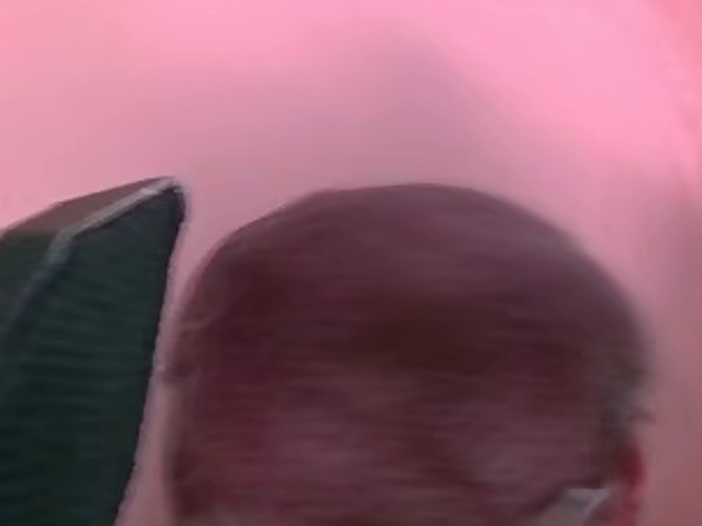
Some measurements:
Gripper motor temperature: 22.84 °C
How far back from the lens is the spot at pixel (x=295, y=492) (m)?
0.108
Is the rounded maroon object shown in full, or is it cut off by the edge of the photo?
The rounded maroon object is cut off by the bottom edge of the photo.
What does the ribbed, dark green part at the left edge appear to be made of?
Rubber or flexible plastic
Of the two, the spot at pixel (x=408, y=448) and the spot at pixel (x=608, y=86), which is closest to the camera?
spot at pixel (x=408, y=448)
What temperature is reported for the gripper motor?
The reported gripper motor temperature is 22.84 °C.
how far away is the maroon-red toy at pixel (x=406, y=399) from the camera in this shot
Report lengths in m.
0.113
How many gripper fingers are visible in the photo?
One gripper finger
